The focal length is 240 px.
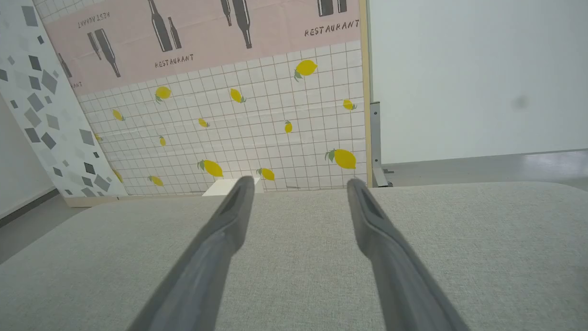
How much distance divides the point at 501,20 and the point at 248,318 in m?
1.089

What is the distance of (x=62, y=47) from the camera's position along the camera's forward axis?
897 mm

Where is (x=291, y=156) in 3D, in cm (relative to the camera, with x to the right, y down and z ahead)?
(-0.8, -3.6, 92.6)

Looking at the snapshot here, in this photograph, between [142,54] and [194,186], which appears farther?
[194,186]

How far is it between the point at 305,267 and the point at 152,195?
1169 mm

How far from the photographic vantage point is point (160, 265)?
12.82 inches

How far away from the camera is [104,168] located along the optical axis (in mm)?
1162

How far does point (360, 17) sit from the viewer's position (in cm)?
67.9

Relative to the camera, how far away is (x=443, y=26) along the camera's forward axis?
0.779 meters

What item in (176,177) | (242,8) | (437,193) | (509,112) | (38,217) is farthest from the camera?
(38,217)

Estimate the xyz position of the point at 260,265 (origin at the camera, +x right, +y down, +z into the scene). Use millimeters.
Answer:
(-42, 126, 298)

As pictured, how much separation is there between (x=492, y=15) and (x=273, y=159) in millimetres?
896

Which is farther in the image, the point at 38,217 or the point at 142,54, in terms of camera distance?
the point at 38,217

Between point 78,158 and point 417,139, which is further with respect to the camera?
point 78,158

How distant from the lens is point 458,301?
218mm

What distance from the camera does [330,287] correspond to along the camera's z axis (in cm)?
25.5

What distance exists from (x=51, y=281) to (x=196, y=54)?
750 millimetres

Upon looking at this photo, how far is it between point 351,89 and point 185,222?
62.8 centimetres

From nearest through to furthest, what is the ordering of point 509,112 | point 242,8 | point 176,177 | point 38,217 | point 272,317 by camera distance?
1. point 272,317
2. point 242,8
3. point 509,112
4. point 176,177
5. point 38,217

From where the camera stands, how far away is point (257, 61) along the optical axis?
0.792 metres

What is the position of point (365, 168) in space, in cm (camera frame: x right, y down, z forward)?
(26.9, 1.0, 88.1)

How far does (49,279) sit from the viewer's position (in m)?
0.340

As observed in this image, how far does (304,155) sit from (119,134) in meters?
0.855
